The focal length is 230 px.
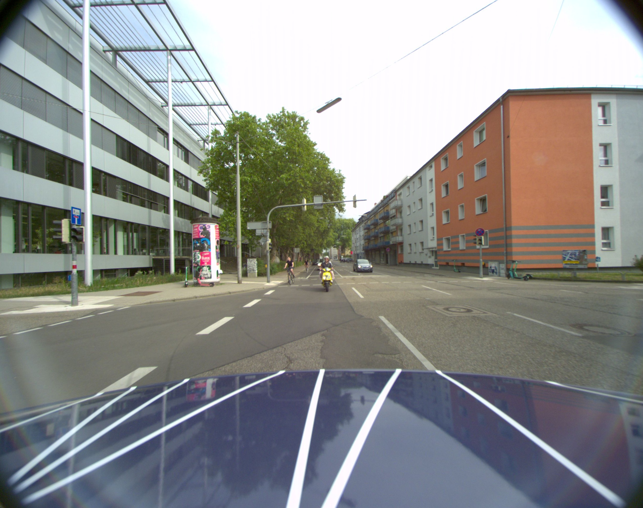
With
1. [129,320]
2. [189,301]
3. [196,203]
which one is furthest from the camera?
[196,203]

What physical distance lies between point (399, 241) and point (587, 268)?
889 inches

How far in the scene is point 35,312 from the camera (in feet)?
26.6

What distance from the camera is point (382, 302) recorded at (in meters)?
8.84

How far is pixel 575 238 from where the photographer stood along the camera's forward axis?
1491cm

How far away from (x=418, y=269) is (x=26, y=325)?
1235 inches

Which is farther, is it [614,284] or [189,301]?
[614,284]

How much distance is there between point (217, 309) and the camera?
797 centimetres

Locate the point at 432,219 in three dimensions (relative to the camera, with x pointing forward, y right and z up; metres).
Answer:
(25.78, 12.52, 4.24)

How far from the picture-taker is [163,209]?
25.9 meters

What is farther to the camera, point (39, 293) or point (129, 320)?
point (39, 293)

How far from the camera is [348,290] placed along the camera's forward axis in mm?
12535

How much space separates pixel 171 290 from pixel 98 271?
11.4 meters

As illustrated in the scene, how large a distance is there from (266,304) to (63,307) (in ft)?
25.6

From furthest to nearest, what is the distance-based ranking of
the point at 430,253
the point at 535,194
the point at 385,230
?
the point at 385,230 > the point at 430,253 > the point at 535,194

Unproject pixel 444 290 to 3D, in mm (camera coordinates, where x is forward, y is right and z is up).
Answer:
(11949, 6421, -1772)

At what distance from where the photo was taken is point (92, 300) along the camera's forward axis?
9909 millimetres

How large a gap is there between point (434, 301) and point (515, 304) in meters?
2.59

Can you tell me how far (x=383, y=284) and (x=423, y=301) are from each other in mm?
6411

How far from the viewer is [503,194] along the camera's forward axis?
51.2ft

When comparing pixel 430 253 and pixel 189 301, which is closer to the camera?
pixel 189 301

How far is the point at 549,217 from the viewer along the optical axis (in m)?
14.9

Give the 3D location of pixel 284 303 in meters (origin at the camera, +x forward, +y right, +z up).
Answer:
(8.53, -1.45, -1.79)
